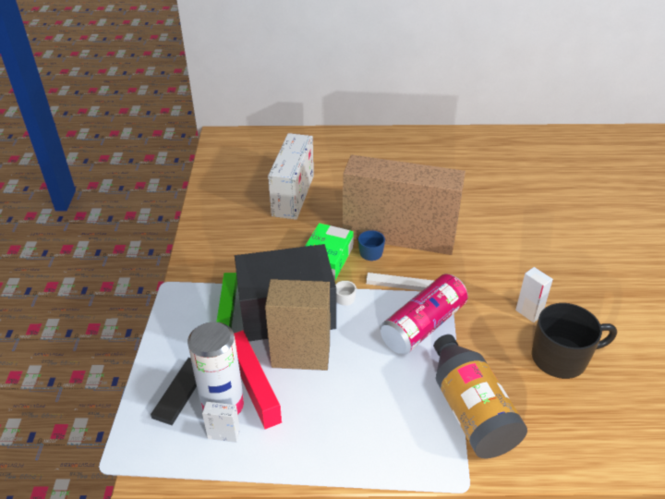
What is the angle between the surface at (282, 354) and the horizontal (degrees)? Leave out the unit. 90
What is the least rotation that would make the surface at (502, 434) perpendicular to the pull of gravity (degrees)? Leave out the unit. 90
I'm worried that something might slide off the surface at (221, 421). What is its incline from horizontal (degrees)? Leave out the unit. 90
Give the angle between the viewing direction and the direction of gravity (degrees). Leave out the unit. 48
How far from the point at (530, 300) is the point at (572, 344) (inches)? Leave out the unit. 3
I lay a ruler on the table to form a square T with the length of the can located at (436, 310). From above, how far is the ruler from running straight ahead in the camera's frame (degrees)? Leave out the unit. 45
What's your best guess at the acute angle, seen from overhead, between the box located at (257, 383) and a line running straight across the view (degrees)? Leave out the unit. 65
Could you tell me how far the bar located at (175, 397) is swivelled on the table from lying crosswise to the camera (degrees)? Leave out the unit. 70
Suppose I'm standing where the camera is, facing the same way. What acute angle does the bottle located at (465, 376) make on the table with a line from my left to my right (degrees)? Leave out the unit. 72
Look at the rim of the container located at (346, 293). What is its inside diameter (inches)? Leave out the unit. 1
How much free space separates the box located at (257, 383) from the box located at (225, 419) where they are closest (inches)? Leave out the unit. 1
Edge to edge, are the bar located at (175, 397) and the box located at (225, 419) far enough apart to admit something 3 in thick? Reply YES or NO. NO
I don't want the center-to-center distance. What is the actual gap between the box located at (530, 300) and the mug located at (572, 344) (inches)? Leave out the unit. 1
